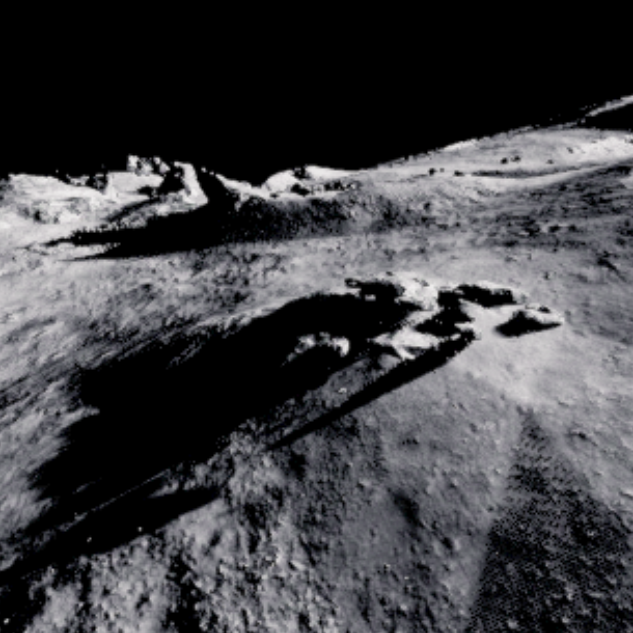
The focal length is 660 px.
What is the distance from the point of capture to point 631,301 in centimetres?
1461

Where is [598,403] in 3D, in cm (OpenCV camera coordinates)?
(478, 146, 1097)

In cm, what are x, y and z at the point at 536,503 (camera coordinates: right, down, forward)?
(316, 259, 959)

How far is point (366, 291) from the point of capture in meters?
16.5

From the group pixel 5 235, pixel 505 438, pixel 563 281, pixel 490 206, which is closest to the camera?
pixel 505 438

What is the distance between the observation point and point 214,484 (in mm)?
12281

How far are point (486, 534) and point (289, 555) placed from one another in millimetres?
2838

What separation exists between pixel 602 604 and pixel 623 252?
1285 cm

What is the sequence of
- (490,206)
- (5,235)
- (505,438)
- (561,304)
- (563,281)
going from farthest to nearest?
(5,235)
(490,206)
(563,281)
(561,304)
(505,438)

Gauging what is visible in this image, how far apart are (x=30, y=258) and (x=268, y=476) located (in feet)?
140

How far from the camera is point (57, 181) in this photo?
7110 centimetres

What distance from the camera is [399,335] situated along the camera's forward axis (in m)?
12.6

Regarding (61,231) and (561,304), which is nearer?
(561,304)

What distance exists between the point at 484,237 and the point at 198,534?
18.8m

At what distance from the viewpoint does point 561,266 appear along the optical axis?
61.3ft

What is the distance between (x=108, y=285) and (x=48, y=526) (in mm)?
29840

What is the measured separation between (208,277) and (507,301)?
944 inches

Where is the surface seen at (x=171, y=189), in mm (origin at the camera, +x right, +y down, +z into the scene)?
(-15490, -14431, 76203)

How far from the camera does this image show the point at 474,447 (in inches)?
438

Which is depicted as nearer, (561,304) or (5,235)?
(561,304)

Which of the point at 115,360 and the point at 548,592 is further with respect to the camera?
the point at 115,360

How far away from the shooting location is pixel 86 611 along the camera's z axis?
10276 millimetres

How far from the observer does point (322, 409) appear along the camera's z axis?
13509 millimetres
